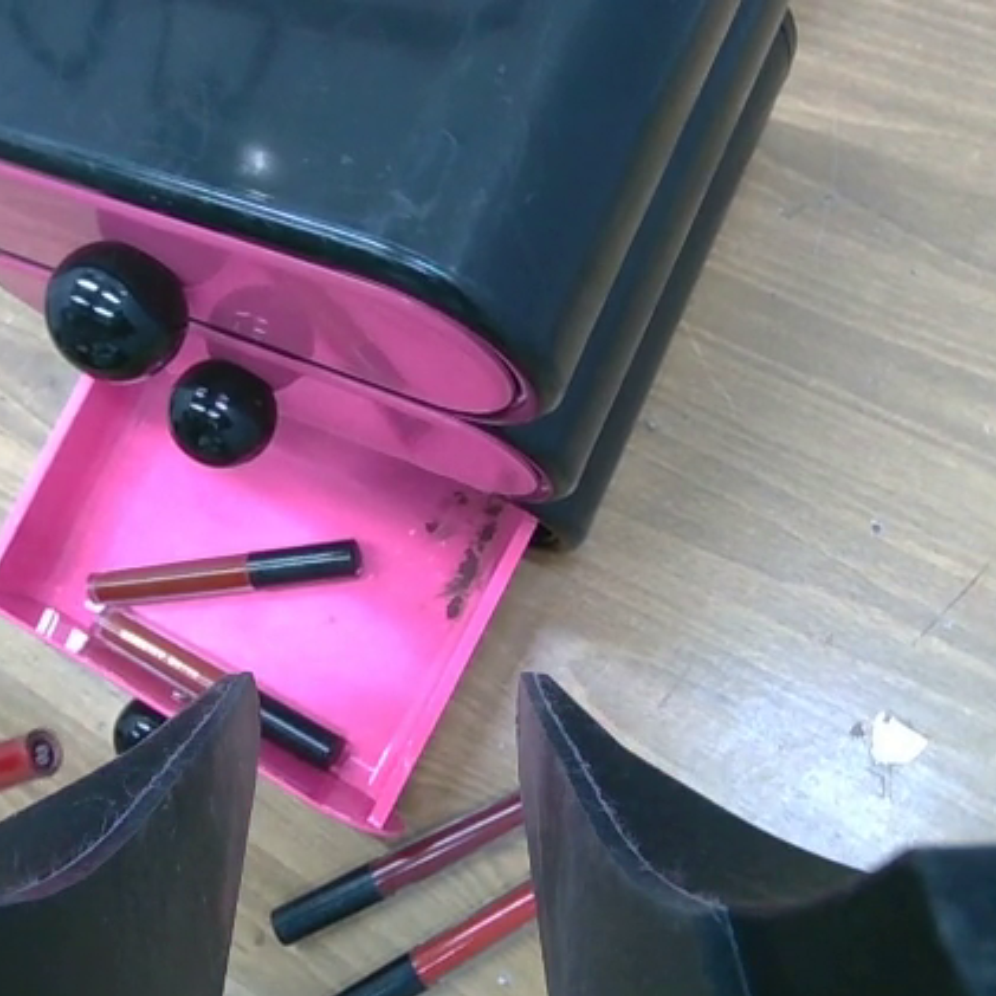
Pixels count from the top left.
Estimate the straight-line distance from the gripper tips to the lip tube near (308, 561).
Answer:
~17.7 cm
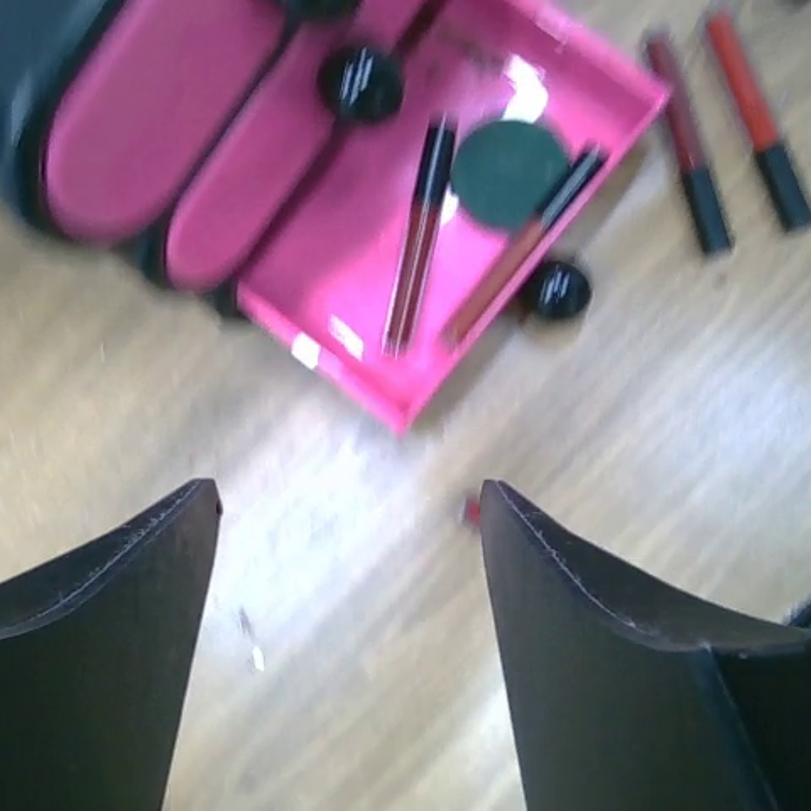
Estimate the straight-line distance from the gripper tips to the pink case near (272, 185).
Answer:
~14.1 cm
